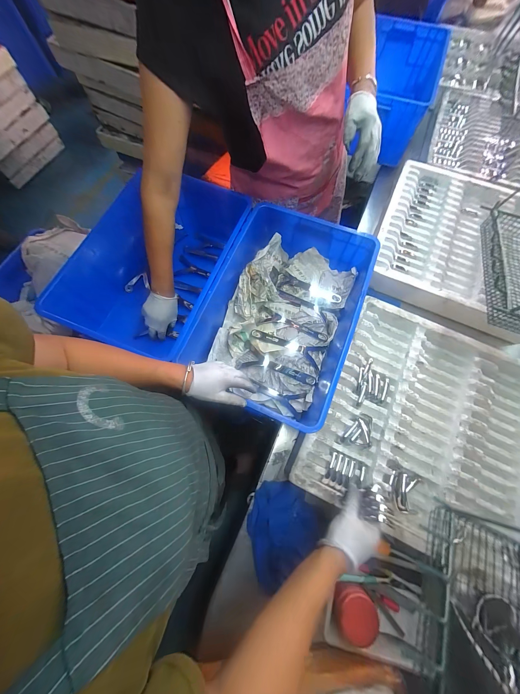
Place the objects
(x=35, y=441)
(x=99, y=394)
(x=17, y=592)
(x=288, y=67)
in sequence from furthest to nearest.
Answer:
(x=288, y=67), (x=99, y=394), (x=35, y=441), (x=17, y=592)

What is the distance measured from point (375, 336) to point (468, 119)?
1.135m

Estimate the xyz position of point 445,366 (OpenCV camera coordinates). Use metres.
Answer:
(0.523, 0.056, 0.656)

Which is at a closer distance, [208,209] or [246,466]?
[208,209]

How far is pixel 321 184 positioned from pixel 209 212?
0.351 m

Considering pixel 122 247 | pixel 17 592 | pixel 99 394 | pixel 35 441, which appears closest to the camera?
pixel 17 592

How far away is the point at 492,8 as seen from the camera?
1.275m

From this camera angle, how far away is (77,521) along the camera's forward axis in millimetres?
183

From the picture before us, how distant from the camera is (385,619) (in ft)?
1.704

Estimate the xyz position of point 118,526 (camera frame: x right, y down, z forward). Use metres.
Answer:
(-0.121, 0.153, 0.198)

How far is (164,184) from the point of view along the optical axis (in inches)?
20.22

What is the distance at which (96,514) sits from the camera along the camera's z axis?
0.638 ft

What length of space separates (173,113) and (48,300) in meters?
0.483

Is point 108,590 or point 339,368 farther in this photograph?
point 339,368

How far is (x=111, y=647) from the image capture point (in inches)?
6.23

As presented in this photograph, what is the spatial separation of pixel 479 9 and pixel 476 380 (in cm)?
215.7

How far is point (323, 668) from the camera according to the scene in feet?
1.537

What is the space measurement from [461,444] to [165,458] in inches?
26.61

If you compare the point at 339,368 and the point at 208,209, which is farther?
the point at 208,209

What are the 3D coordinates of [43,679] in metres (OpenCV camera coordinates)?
(-0.121, 0.186, 0.131)

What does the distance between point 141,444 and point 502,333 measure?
1.004m

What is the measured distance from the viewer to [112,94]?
3.902 ft

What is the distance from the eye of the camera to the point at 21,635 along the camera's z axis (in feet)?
0.444
